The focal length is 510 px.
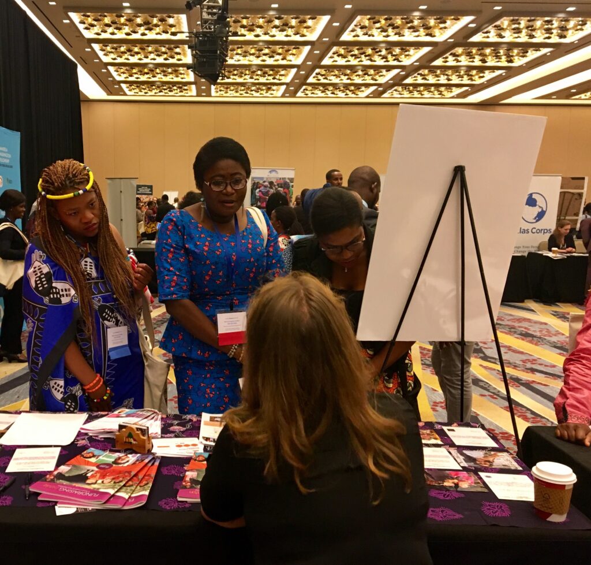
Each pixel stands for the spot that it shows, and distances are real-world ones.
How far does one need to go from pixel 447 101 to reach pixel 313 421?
13.8 metres

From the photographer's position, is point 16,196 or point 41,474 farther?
point 16,196

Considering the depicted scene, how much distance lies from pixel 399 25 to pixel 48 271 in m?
7.80

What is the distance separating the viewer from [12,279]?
171 inches

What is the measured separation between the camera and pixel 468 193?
1.41 meters

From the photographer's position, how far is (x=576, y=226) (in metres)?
11.5

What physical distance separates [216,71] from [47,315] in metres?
5.26

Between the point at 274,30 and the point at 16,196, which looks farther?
the point at 274,30

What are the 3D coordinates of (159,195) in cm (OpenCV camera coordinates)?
(-367, -235, 1387)

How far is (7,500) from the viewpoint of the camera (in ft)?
3.81

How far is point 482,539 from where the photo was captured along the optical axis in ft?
3.59

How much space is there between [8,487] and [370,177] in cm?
254

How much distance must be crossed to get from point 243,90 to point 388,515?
41.3 feet

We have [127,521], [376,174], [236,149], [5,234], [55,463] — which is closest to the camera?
[127,521]

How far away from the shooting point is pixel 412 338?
1.54 metres

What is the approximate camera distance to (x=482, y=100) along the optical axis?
43.3ft

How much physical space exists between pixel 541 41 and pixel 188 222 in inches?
355

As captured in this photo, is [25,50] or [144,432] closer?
[144,432]

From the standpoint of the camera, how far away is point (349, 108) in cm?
1354

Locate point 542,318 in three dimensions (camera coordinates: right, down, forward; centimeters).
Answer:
(332, 48, 690)

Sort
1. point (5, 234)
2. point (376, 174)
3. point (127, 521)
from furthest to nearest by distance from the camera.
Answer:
point (5, 234), point (376, 174), point (127, 521)

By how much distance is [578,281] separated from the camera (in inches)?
315

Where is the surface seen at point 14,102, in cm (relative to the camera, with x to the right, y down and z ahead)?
(-393, -251, 718)
